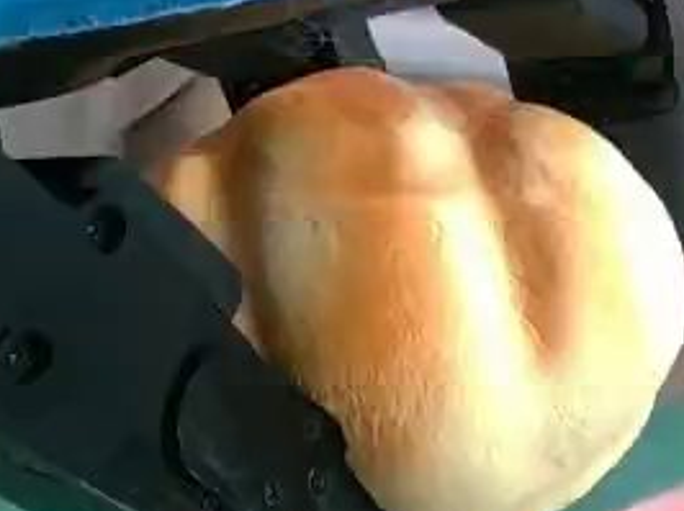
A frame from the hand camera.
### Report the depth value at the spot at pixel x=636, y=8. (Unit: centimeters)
13.1 centimeters

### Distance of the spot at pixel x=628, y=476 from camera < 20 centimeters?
No

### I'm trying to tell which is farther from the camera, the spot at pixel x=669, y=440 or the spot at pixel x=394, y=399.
The spot at pixel x=669, y=440

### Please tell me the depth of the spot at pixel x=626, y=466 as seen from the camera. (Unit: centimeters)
45.6 centimeters

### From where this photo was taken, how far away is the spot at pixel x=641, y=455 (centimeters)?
46.4 centimeters

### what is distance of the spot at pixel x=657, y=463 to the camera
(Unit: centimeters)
45.8 centimeters

